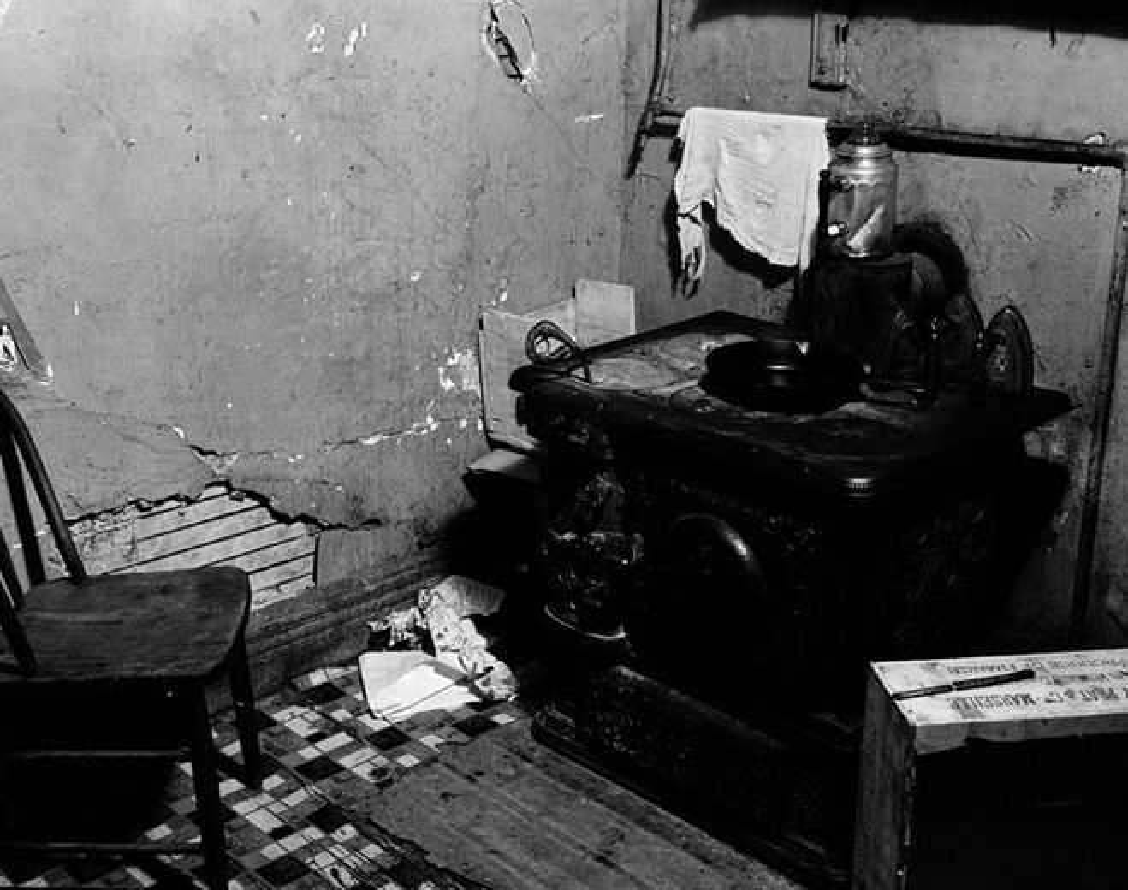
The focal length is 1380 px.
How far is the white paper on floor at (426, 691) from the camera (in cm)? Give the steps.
Opposite edges: (363, 696), (464, 674)
Actual size ≈ 28.4 cm
Apparent size = √((464 − 363)² + (696 − 674)²) = 103 px
Depth = focal length × actual size / apparent size = 1380 × 28.4 / 103 = 380.5 cm
